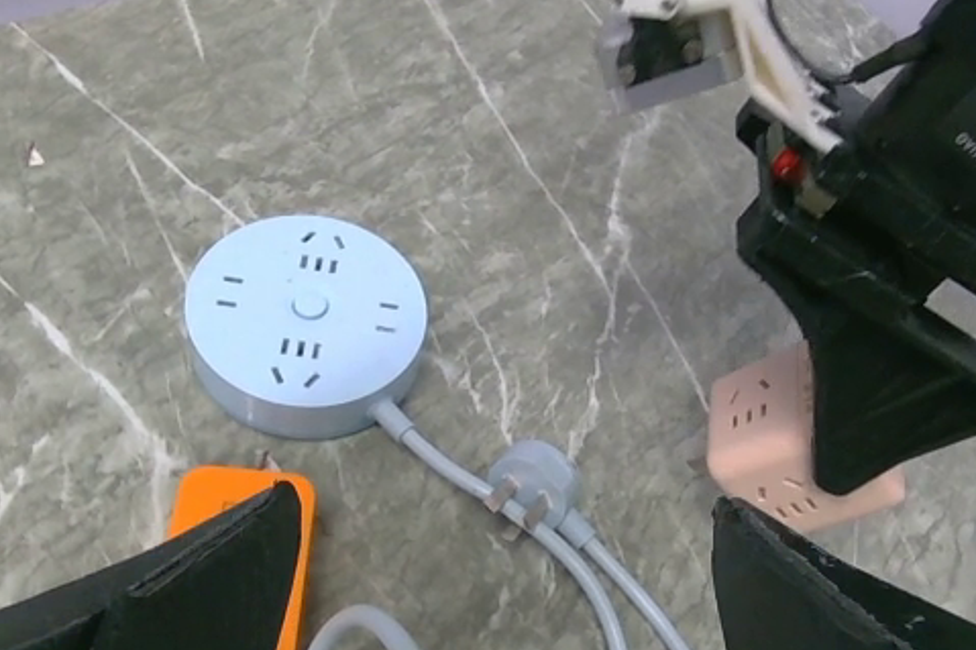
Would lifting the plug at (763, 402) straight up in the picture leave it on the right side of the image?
Yes
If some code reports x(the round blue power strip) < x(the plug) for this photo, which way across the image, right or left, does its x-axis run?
Right
